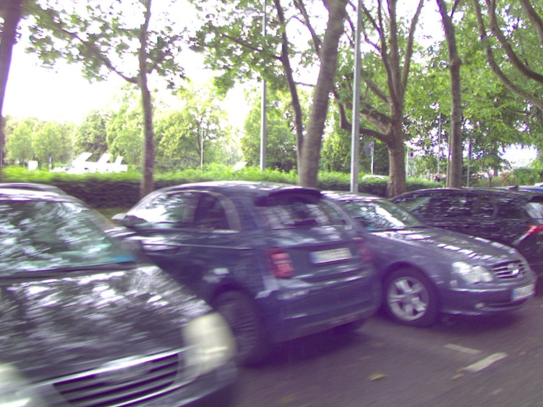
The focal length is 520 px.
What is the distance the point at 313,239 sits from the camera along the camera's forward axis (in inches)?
179

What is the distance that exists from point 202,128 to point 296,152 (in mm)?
19790

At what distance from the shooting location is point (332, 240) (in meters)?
4.69

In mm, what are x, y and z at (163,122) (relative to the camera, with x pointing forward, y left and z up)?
(74303, 15593, 11324)

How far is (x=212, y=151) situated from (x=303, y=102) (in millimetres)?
17900

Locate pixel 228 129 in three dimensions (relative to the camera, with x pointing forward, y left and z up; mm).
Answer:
(70348, 5893, 9577)

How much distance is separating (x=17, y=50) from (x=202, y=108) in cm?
6430

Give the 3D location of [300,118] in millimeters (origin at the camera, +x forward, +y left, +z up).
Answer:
(57439, -3097, 8949)

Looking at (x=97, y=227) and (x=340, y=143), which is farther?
(x=340, y=143)

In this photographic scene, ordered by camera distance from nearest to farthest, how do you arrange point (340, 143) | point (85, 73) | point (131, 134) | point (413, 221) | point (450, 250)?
point (450, 250)
point (413, 221)
point (85, 73)
point (340, 143)
point (131, 134)

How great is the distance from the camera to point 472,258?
5.57 meters

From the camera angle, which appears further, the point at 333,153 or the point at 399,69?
the point at 333,153

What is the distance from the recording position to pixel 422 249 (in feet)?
18.8

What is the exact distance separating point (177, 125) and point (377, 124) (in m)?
48.6

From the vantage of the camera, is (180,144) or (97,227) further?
(180,144)

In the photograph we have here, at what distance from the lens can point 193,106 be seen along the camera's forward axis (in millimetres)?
70397

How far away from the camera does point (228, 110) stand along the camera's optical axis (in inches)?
2793

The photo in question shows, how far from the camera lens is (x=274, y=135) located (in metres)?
55.9

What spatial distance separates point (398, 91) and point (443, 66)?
5987 millimetres

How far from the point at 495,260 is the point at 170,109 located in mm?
74378

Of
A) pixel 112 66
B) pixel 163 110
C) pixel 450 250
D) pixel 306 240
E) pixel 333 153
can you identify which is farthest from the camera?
pixel 163 110

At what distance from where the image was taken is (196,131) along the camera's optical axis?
236 feet

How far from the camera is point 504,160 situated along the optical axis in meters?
45.8
